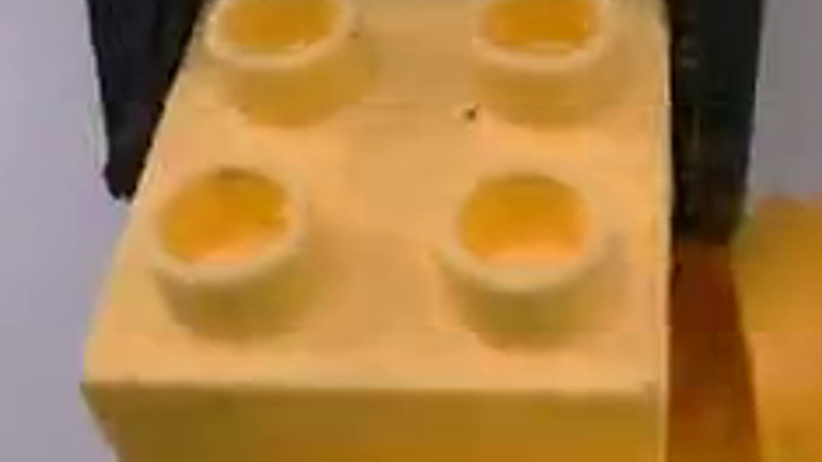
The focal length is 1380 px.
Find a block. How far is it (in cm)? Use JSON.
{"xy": [390, 274], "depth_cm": 7.6}
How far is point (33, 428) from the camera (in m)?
0.137
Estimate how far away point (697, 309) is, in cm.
10.3
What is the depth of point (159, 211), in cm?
7.7
